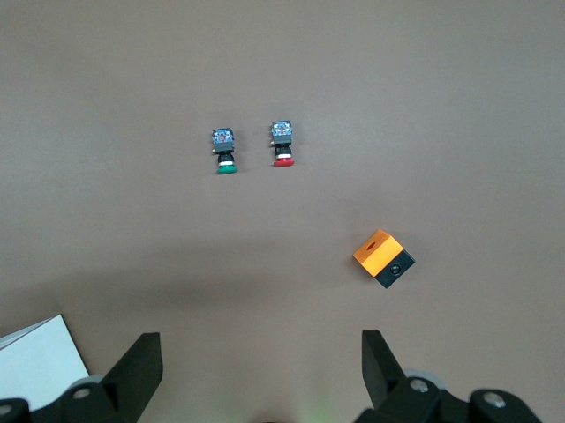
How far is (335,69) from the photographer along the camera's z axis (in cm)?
62.6

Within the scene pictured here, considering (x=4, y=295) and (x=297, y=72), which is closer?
(x=297, y=72)

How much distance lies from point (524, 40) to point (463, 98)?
0.15m

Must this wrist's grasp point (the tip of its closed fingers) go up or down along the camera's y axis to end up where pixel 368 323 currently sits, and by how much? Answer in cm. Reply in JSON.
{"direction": "down", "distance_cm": 16.2}

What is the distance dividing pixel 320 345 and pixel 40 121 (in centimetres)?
69.0

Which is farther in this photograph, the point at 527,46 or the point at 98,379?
the point at 527,46

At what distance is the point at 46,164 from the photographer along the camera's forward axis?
643 millimetres

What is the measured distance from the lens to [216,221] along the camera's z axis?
0.66 metres

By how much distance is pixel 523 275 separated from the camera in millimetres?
669

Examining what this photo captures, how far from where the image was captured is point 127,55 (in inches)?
24.49

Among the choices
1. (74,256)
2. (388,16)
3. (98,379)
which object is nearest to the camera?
(98,379)

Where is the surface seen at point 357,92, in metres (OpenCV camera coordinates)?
(0.136, -0.224, 0.631)

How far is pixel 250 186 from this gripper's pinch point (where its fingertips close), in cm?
50.1

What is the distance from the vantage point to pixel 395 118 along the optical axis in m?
0.64

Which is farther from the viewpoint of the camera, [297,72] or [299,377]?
[299,377]

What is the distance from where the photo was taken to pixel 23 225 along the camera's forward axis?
655mm

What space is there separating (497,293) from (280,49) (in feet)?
2.08

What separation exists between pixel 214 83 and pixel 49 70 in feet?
1.00

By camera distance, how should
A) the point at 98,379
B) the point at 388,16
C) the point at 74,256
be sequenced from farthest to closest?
the point at 74,256, the point at 388,16, the point at 98,379

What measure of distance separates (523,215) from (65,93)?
0.90 metres

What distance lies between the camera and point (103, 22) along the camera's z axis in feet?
2.02

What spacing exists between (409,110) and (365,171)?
13.9 centimetres

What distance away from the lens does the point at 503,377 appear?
69.3 cm

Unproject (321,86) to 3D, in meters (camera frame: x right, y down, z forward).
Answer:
(0.069, -0.233, 0.630)

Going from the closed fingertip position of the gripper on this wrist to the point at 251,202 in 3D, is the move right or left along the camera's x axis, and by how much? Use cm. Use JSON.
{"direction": "left", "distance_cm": 5.3}

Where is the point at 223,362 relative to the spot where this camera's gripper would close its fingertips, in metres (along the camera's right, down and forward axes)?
(-0.112, 0.244, 0.524)

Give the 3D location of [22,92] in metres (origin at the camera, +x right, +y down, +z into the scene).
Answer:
(-0.486, -0.225, 0.628)
